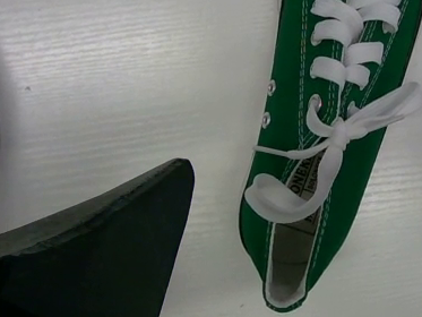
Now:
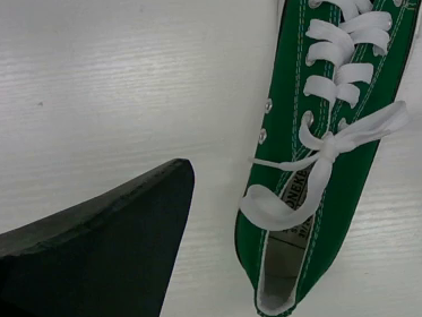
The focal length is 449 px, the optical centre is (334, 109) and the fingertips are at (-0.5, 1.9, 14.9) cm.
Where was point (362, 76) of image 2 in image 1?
[372, 56]
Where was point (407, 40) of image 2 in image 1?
[417, 14]
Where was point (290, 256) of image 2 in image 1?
[296, 241]
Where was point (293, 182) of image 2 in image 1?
[299, 167]
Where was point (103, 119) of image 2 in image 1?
[96, 103]
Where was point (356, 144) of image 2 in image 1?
[368, 130]
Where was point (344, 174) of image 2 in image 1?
[354, 160]
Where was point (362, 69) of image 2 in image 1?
[372, 49]
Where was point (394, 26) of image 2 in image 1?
[404, 0]
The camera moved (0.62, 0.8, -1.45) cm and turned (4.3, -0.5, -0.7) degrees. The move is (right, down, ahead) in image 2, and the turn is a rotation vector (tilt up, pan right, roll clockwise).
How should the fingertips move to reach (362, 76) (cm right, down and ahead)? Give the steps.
Same point in image 1: (372, 56)
Lens distortion: small
Corrected for the turn = (372, 56) rotated by (-4.3, 0.5, 0.7) degrees = (376, 90)
Shift in x = 376 - 362 = 14 px
Pixels from centre = 376 - 334 = 42 px
Depth = (focal length * move right - pixels from centre * move ahead) / shift = (449 * 0.62 - 42 * (-1.45)) / 14 = (278.38 - (-60.9)) / 14 = 339.28 / 14 = 24.2 cm
Right of the camera = (x - centre x) * depth / focal length = (362 - 334) * 24.2 / 449 = 1.5 cm
Down from the camera = (y - centre y) * depth / focal length = (76 - 109) * 24.2 / 449 = -1.8 cm
From the fingertips = (right, down, depth) - fingertips = (1.5, -1.8, 24.2) - (-0.5, 1.9, 14.9) = (2.0, -3.7, 9.3) cm
Between the fingers? no
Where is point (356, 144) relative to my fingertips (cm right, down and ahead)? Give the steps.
Same point in image 1: (368, 130)
Lens distortion: small
Corrected for the turn = (368, 130) rotated by (-4.3, 0.5, 0.7) degrees = (372, 164)
Shift in y = 164 - 144 = 20 px
Pixels from centre = 164 - 109 = 55 px
Depth = (focal length * move down - pixels from centre * move ahead) / shift = (449 * 0.8 - 55 * (-1.45)) / 20 = (359.2 - (-79.75)) / 20 = 438.95 / 20 = 21.9 cm
Right of the camera = (x - centre x) * depth / focal length = (356 - 334) * 21.9 / 449 = 1.1 cm
Down from the camera = (y - centre y) * depth / focal length = (144 - 109) * 21.9 / 449 = 1.7 cm
From the fingertips = (right, down, depth) - fingertips = (1.1, 1.7, 21.9) - (-0.5, 1.9, 14.9) = (1.6, -0.2, 7.0) cm
Between the fingers? no
